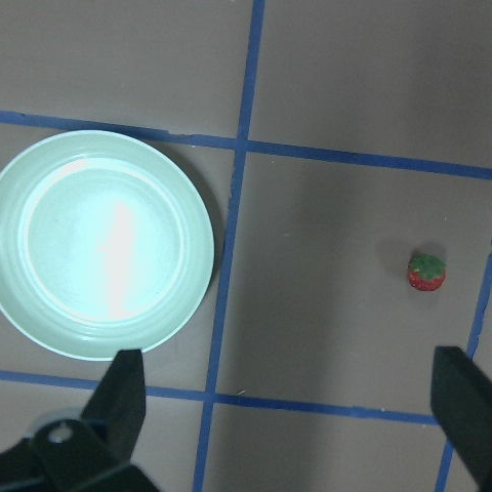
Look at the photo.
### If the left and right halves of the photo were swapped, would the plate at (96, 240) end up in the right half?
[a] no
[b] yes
[b] yes

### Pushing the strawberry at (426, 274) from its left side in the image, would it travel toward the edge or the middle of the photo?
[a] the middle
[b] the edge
[b] the edge

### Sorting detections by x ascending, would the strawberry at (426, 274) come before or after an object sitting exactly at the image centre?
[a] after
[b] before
[a] after

